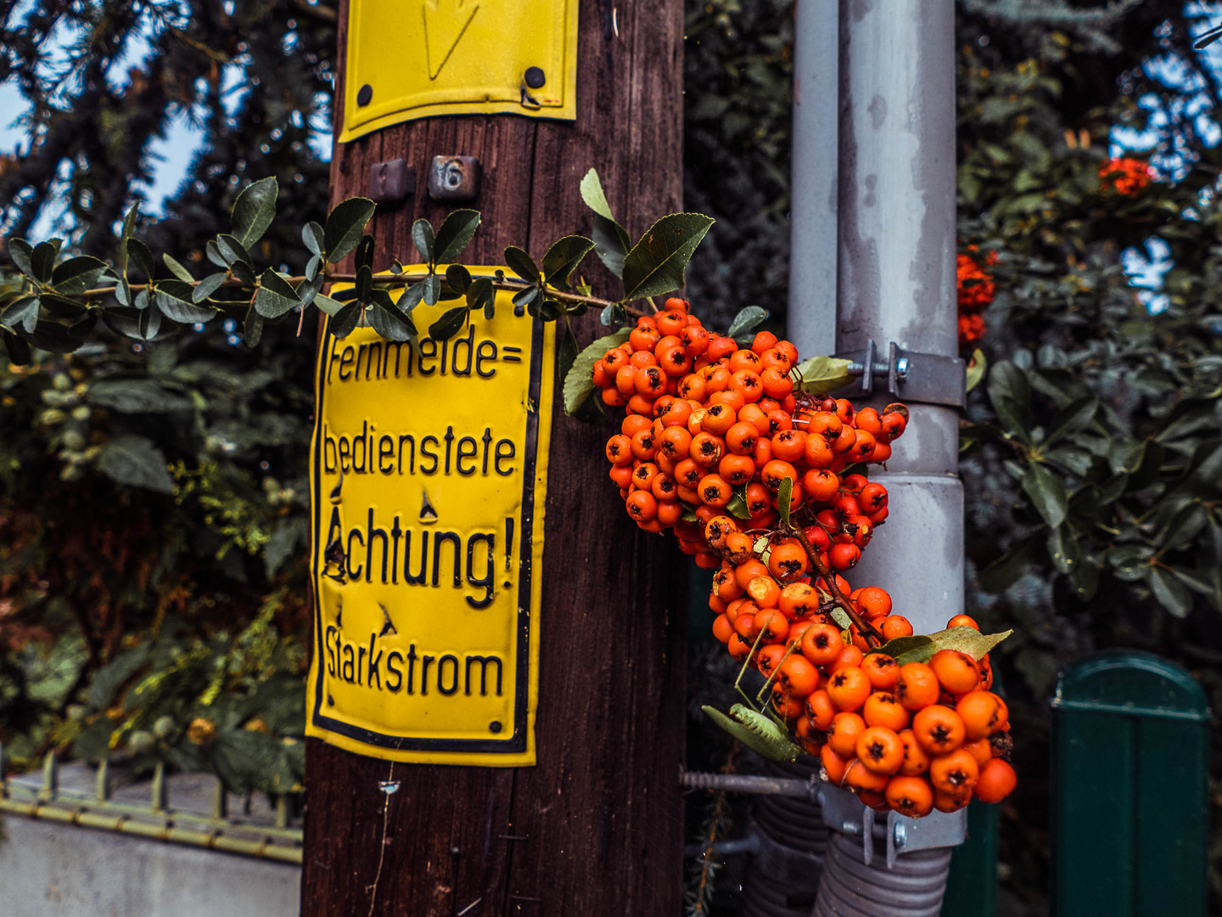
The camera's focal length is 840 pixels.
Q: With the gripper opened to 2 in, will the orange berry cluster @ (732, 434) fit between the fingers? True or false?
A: false
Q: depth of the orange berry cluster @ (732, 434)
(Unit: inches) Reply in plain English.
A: From the look of it, the orange berry cluster @ (732, 434) is 9 in from the camera.
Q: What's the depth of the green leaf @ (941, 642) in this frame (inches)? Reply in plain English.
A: The camera sees the green leaf @ (941, 642) at a depth of 8 in.
